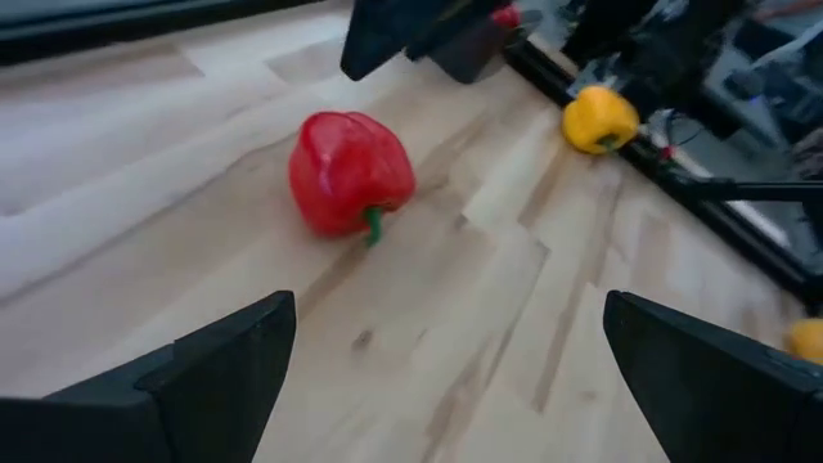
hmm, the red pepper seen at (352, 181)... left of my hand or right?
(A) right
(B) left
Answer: (B)
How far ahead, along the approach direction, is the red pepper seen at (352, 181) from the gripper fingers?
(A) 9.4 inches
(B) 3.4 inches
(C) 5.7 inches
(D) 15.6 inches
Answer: (C)
